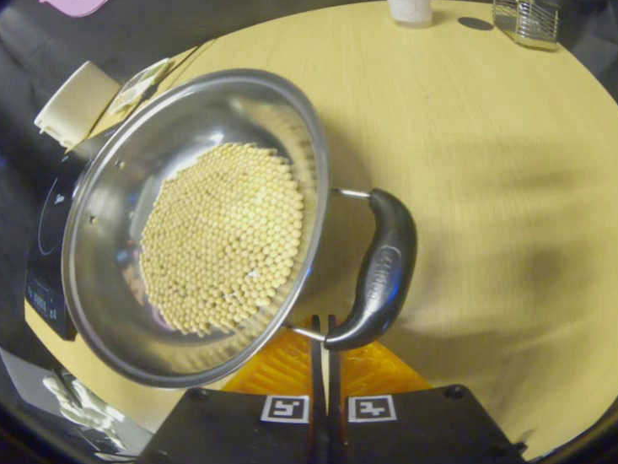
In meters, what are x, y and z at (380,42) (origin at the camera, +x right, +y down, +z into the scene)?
(0.091, -0.279, 0.263)

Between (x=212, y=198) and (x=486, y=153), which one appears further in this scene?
(x=212, y=198)

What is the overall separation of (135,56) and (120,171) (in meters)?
0.52

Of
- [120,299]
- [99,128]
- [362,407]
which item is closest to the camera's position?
[362,407]

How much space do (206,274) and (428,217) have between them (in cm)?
18.1

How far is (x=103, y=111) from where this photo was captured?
480 mm

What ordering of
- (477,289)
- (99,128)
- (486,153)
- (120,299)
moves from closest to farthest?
(477,289), (486,153), (120,299), (99,128)

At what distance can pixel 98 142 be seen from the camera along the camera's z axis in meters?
0.29

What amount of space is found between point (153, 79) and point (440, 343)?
65.3 centimetres

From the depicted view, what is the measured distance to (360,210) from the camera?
20.0 cm

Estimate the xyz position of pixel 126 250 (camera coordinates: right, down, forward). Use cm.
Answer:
(-19.9, 2.7, 24.6)

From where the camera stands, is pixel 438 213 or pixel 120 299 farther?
pixel 120 299

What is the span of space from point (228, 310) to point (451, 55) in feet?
1.24

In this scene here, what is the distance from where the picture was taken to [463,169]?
7.10 inches

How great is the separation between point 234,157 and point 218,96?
6.7 cm

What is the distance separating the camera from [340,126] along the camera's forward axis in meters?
0.23

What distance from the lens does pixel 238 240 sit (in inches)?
8.40

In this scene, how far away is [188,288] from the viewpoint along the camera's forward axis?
0.697ft

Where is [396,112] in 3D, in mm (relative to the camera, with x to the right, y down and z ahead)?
(80, -124, 217)

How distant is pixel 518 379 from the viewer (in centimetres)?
11.8

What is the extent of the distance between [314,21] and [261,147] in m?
0.34

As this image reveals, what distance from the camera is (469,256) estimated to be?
0.16 metres

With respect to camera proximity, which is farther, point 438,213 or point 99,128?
point 99,128
